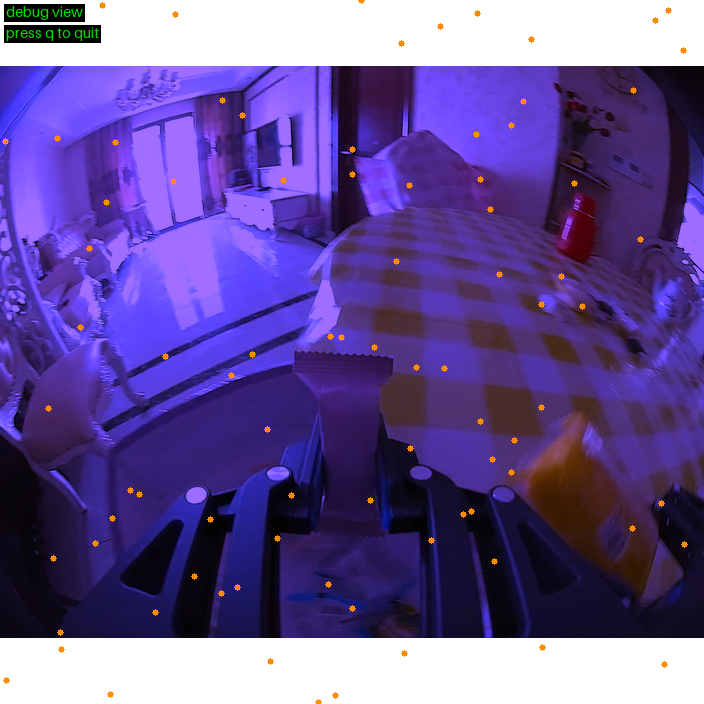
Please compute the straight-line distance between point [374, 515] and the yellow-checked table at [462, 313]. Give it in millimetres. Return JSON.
{"result_mm": 302}
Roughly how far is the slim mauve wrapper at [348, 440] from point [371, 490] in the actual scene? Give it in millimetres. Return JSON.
{"result_mm": 21}
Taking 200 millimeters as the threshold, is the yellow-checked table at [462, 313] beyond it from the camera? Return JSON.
{"result": true}
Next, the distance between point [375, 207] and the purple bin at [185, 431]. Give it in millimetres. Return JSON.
{"result_mm": 1283}
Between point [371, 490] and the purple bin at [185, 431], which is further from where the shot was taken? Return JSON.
{"result": "purple bin at [185, 431]"}
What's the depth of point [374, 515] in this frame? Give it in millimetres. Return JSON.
{"result_mm": 90}
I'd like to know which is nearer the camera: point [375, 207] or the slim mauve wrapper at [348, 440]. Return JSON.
{"result": "slim mauve wrapper at [348, 440]"}
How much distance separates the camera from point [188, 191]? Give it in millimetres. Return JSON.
{"result_mm": 3481}
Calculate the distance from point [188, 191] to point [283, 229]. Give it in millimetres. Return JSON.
{"result_mm": 2514}
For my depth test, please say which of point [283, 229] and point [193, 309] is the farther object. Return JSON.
{"result": "point [283, 229]"}
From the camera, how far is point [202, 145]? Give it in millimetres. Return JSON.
{"result_mm": 3101}
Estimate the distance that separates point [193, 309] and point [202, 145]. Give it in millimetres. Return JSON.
{"result_mm": 3805}
